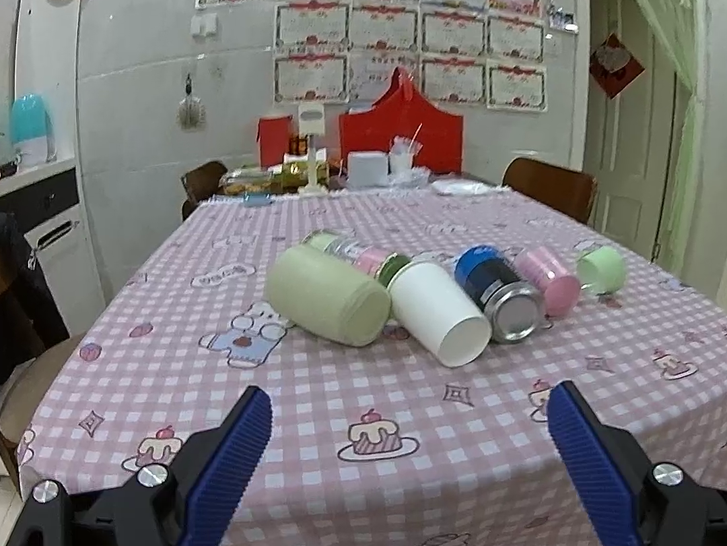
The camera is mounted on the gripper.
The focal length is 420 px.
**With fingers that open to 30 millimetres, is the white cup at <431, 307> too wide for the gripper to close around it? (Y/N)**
Y.

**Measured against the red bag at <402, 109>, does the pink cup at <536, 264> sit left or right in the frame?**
right

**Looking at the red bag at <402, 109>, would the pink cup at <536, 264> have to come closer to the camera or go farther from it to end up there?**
farther

